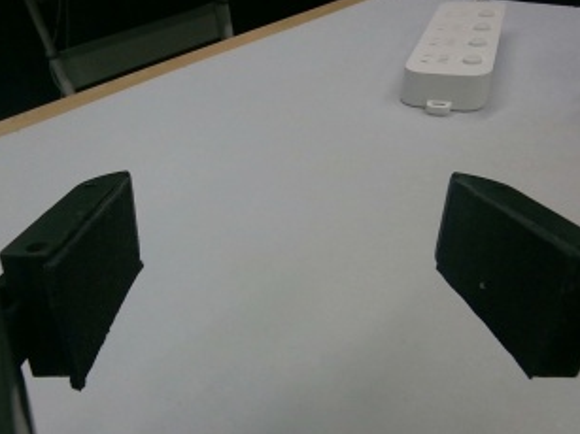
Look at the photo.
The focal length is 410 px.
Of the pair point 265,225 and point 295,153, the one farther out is point 295,153.
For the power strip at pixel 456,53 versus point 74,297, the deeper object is the power strip at pixel 456,53.
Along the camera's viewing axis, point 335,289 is 22.2 cm out.
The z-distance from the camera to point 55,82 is 159.3 cm.
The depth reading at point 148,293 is 22.9 cm.
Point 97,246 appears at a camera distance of 8.2 cm.
